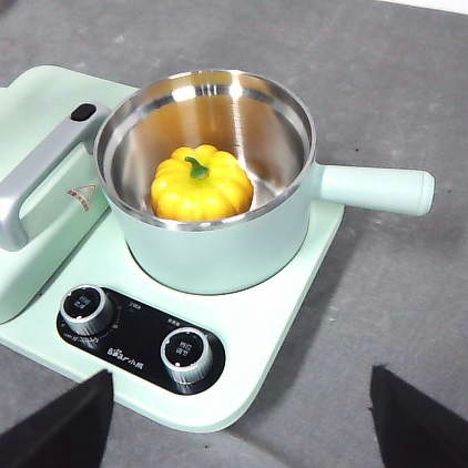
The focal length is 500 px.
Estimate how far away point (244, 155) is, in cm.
40.2
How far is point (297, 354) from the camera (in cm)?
40.5
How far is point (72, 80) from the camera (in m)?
0.490
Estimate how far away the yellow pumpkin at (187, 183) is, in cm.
38.4
